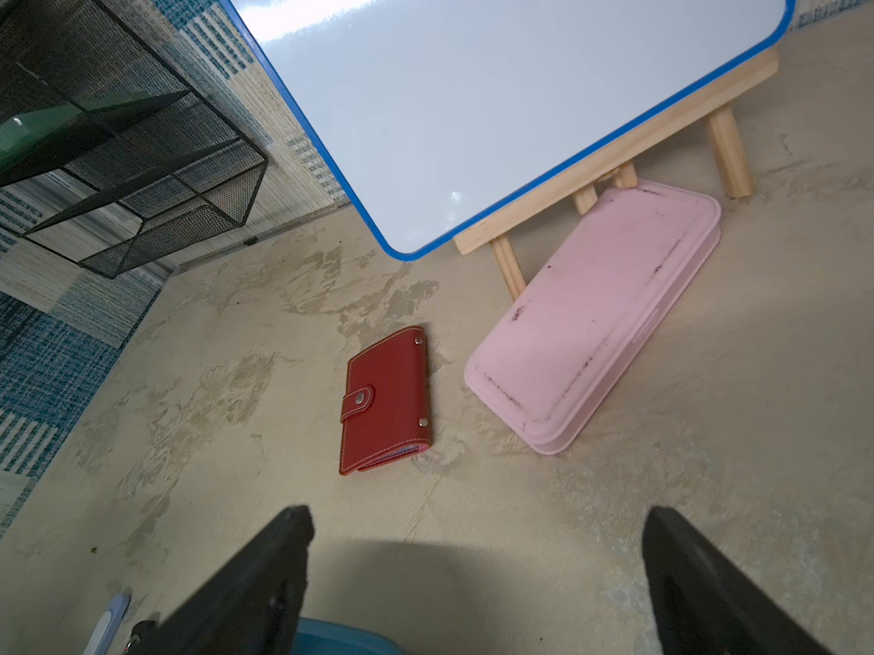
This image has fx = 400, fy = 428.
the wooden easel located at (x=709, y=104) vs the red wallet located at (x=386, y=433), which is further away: red wallet
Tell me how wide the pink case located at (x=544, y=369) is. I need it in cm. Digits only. 8.8
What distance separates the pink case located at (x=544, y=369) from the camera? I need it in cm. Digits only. 26.3
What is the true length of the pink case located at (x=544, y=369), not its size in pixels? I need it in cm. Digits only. 20.0
